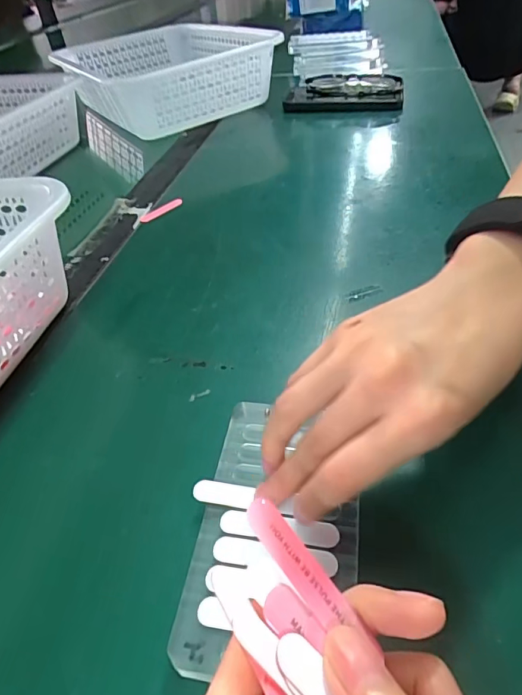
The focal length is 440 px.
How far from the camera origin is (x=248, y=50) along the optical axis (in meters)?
0.58

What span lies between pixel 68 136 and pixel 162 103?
0.15m

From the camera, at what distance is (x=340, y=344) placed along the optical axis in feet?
0.59

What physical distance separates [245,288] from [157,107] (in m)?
0.38

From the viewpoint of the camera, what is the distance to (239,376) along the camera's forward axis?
0.28 metres

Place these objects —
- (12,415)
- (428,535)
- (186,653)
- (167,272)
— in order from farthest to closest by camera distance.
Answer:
1. (167,272)
2. (12,415)
3. (428,535)
4. (186,653)

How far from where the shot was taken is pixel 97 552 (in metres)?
0.21

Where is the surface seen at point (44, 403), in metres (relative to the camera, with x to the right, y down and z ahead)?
(-0.131, 0.034, 0.269)

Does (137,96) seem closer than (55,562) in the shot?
No

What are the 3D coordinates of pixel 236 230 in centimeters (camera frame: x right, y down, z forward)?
(-2.2, -10.7, 40.6)

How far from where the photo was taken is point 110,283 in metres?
0.36

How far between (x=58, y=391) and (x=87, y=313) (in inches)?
3.30

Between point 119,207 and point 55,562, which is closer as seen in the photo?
point 55,562

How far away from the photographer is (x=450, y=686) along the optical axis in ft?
0.36

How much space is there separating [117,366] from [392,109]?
1.755ft

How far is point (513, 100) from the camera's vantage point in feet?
6.96

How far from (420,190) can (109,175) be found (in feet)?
1.61

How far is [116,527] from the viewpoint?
0.21 m

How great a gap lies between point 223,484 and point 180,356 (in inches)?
4.26

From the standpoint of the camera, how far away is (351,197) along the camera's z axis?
0.45m

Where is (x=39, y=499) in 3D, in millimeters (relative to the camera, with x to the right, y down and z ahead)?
(-112, 77, 224)

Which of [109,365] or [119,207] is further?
[119,207]

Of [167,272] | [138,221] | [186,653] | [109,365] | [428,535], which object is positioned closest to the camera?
[186,653]
